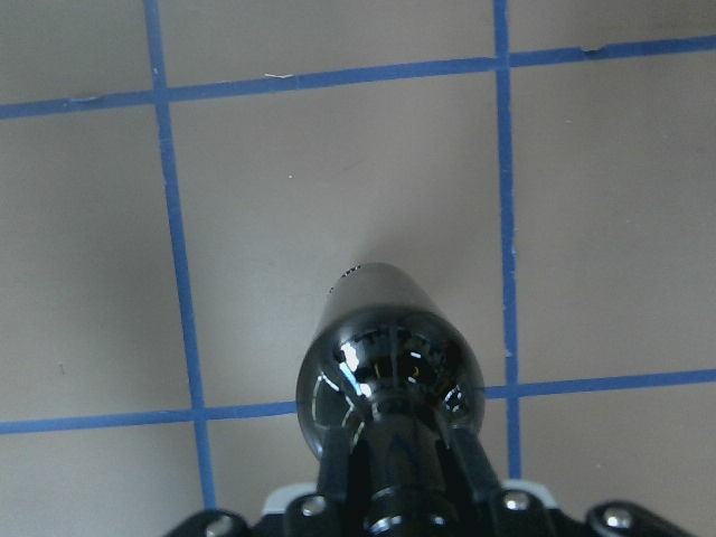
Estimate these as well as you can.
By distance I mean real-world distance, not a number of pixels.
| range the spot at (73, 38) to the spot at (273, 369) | 27.8 centimetres. |
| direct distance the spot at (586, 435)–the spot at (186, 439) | 31.0 centimetres. |
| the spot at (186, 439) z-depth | 40.4 centimetres. |
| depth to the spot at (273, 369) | 39.4 centimetres. |
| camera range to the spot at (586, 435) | 39.5 centimetres. |
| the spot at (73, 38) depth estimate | 36.4 centimetres. |
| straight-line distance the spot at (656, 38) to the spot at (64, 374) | 49.8 centimetres. |
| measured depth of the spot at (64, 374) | 39.9 centimetres. |
